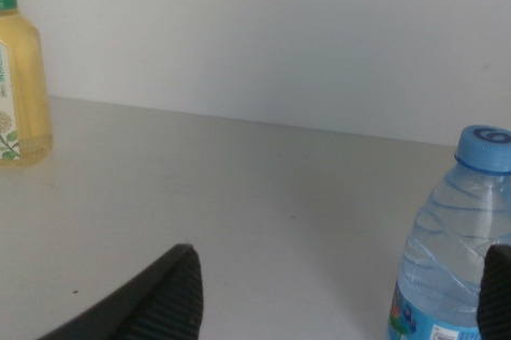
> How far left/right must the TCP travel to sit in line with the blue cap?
right by 0.076 meters
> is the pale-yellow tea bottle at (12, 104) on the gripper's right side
no
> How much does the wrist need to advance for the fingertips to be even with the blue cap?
about 0.119 meters
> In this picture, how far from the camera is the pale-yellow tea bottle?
about 0.454 meters
